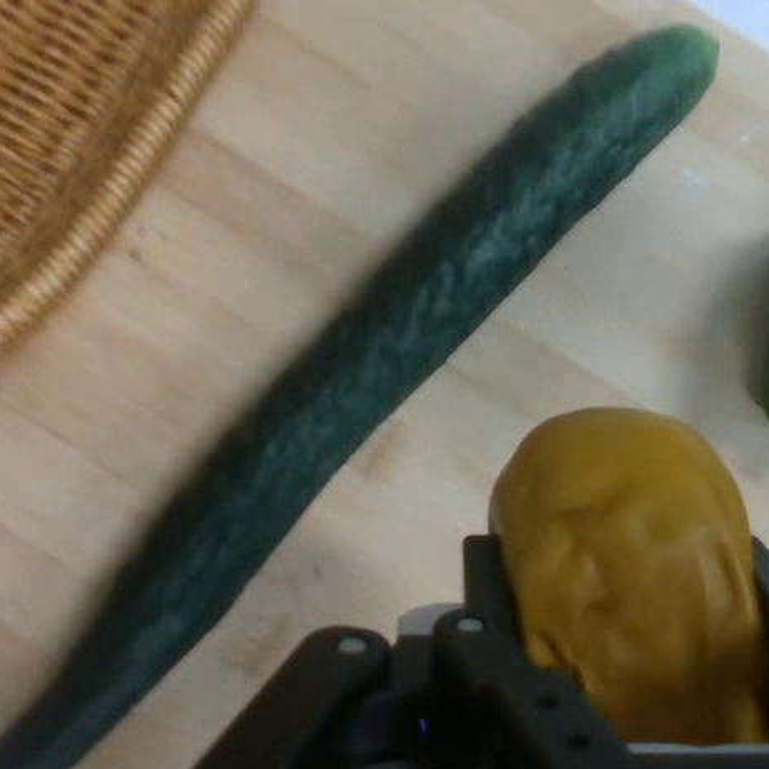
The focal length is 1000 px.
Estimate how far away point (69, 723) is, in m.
0.285
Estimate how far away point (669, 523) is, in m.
0.149
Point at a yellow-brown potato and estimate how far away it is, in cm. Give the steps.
Location: (618, 515)
Opposite edges: (515, 595), (751, 565)
Size in pixels = √((751 - 515)² + (595 - 565)²) = 238 px
True size ≈ 3.6 cm
Distance from the camera = focal length · true size / size in pixels = 1000 · 3.6 / 238 = 15.1 cm
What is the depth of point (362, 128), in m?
0.345
